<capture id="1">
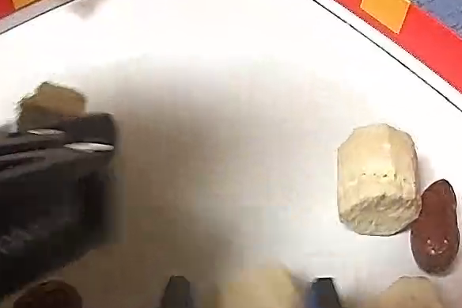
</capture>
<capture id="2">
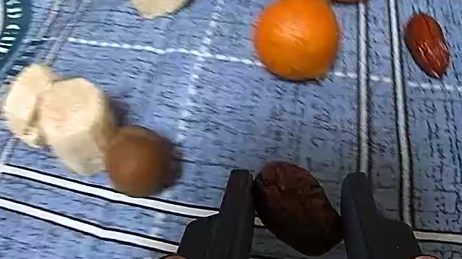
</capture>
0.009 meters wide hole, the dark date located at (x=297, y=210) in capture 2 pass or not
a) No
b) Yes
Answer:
a
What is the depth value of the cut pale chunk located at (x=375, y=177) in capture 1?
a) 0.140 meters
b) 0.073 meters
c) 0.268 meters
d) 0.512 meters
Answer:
a
